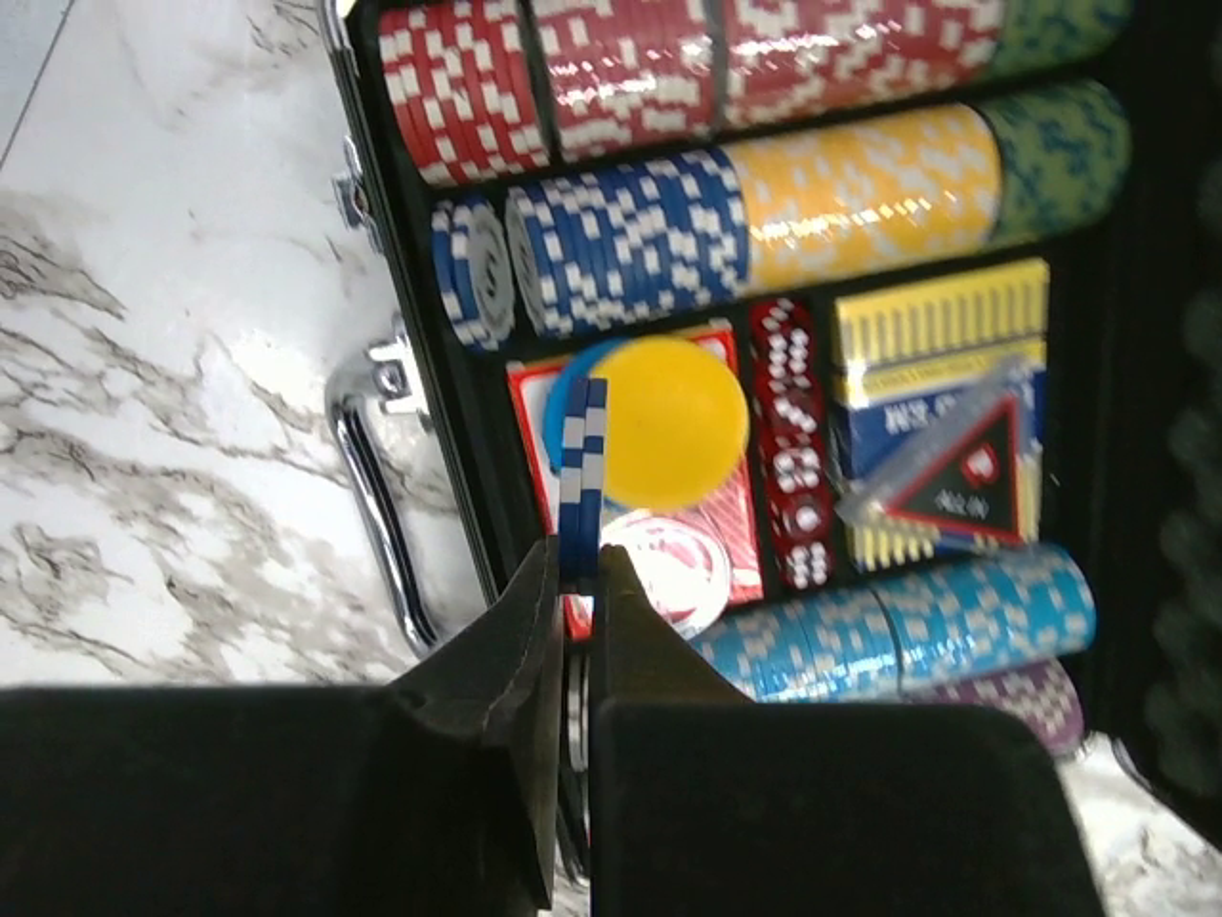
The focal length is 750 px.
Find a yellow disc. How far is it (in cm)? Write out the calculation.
Location: (676, 405)
Edge pixels: (664, 337), (681, 506)
Size in pixels = √((681 − 664)² + (506 − 337)²) = 170 px
Actual size ≈ 4.8 cm
Distance = focal length × actual size / size in pixels = 750 × 4.8 / 170 = 21.2 cm
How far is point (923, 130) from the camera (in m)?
0.188
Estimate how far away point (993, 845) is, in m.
0.030
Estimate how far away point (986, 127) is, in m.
0.188
